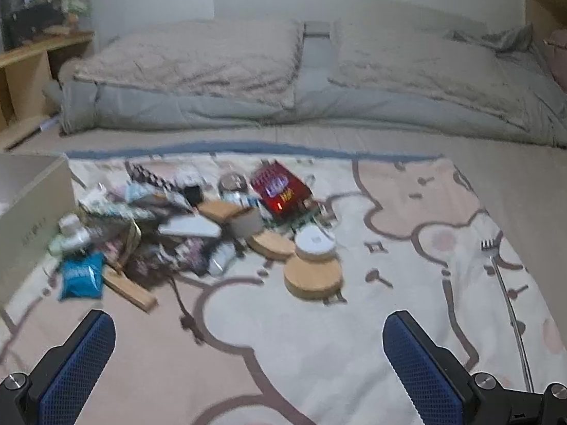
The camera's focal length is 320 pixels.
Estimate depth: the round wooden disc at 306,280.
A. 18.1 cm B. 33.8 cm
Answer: B
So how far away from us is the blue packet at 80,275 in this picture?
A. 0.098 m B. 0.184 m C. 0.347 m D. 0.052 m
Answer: C
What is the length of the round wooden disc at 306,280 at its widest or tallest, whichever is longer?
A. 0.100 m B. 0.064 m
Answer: B
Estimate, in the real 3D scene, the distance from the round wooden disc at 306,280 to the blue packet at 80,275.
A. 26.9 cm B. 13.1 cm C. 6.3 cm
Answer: A
